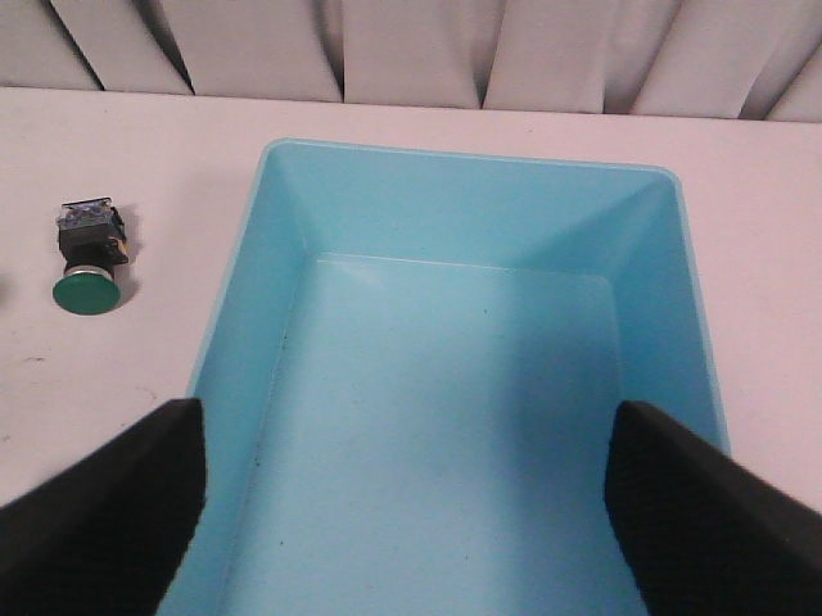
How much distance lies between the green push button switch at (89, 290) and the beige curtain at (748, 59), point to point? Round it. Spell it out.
nineteen inches

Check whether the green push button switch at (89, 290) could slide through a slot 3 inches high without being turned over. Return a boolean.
true

